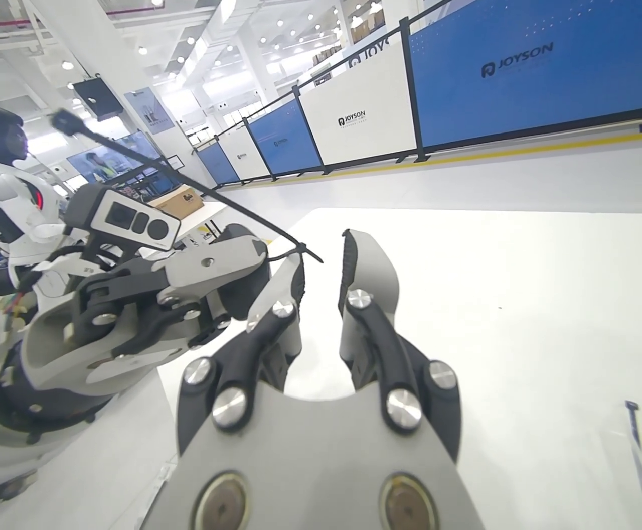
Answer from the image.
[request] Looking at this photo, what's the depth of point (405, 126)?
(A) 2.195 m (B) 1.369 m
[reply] A
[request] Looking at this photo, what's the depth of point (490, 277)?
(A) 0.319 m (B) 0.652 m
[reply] A
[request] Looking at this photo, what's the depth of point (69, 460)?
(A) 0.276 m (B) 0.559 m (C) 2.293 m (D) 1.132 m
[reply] D
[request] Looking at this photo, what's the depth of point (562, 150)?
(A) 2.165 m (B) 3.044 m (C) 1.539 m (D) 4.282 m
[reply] C
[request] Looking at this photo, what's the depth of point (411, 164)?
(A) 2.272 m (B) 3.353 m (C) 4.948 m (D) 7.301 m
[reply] A
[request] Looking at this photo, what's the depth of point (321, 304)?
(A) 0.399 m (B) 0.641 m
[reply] A
